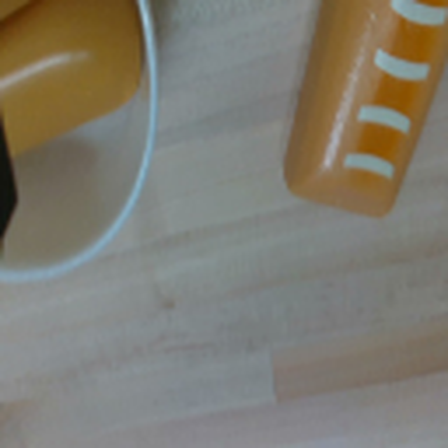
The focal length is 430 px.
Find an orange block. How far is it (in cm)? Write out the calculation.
Location: (369, 96)
Opposite edges: (306, 84), (425, 112)
Span in the image = √((425 - 306)² + (112 - 84)²) = 122 px
True span ≈ 4.4 cm
Distance = focal length · true span / span in the image = 430 · 4.4 / 122 = 15.5 cm
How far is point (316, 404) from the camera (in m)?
0.275
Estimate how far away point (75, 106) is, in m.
0.148
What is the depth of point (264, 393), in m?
0.269
